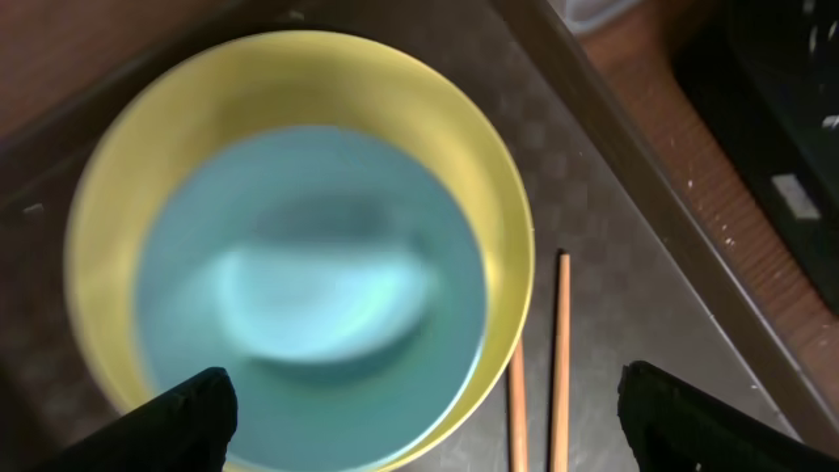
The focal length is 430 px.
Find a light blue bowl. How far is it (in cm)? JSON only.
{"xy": [312, 287], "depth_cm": 19.1}
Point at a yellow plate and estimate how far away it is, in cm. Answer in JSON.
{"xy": [272, 80], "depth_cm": 18.4}
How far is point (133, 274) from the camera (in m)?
0.18
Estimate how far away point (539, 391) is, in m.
0.20
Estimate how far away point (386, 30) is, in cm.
19.8
